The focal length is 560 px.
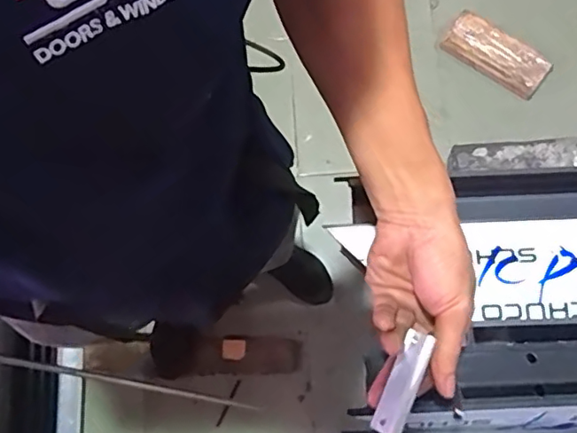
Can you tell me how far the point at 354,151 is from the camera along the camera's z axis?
0.411 m

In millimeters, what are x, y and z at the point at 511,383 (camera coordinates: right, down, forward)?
(199, 148, 482)

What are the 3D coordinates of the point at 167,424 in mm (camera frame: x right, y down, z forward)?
(-289, 509, 1384)

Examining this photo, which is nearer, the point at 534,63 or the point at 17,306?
the point at 17,306

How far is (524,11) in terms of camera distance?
155.2cm

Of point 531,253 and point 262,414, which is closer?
point 531,253

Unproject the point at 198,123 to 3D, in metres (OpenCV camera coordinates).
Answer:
(-0.052, -0.055, 0.336)

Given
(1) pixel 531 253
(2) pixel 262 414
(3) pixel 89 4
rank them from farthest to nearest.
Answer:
(2) pixel 262 414, (1) pixel 531 253, (3) pixel 89 4

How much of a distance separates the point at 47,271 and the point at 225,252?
180mm

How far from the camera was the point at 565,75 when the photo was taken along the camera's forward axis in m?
1.444

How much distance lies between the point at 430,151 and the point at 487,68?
1.215 metres

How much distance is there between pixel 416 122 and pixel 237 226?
0.197 meters

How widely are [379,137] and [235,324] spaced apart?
3.514 ft

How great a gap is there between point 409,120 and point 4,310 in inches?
16.17

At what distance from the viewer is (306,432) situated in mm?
1307

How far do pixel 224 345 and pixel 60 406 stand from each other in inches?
15.91

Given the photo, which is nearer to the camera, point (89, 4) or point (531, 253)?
point (89, 4)

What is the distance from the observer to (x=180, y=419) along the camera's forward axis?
54.18 inches

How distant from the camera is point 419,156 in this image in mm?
388

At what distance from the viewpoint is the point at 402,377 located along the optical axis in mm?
395

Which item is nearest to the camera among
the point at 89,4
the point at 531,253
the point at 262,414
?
the point at 89,4

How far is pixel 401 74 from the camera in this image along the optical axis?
1.245 ft

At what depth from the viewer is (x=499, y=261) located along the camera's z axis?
19.58 inches
